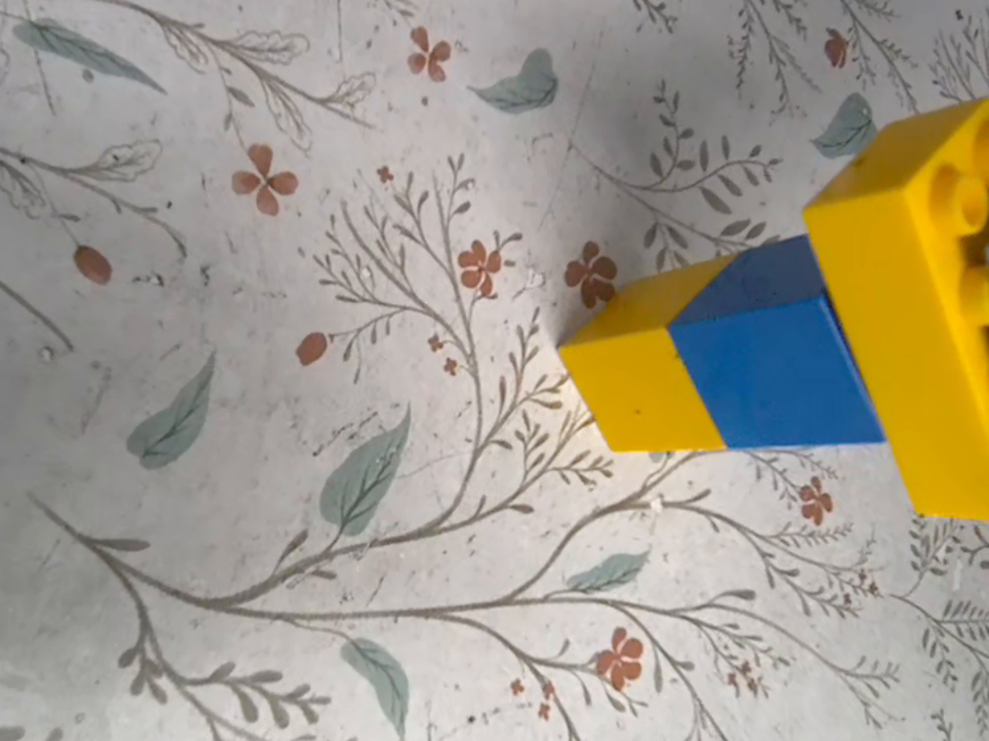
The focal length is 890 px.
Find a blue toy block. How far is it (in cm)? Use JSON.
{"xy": [759, 336], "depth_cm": 17.4}
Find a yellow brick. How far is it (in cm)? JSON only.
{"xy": [908, 215], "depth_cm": 12.5}
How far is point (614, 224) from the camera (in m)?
0.243
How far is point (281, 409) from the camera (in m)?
0.196
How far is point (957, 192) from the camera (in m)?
0.126
